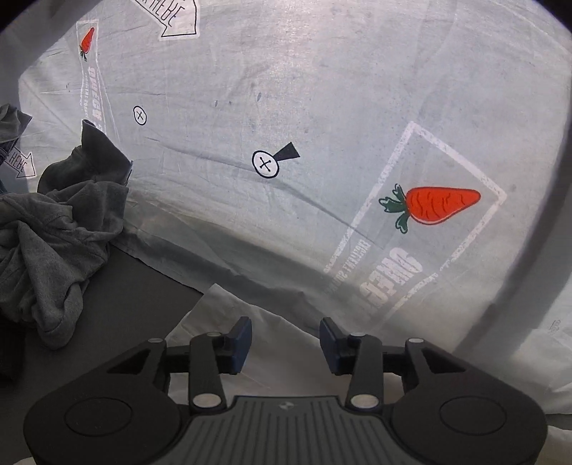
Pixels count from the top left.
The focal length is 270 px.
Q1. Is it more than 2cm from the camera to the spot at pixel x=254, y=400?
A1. yes

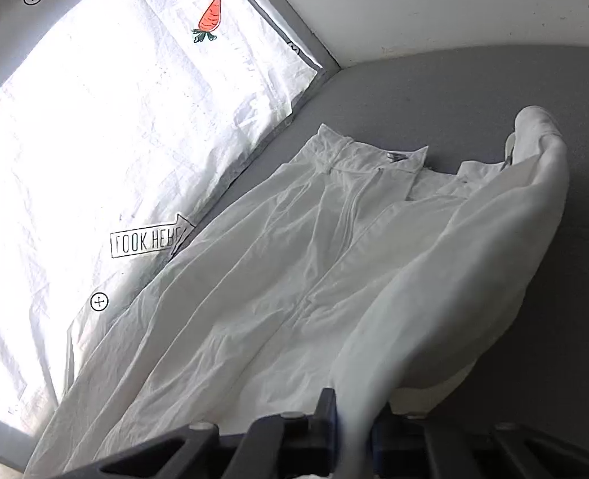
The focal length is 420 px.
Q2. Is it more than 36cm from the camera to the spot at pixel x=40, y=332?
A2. yes

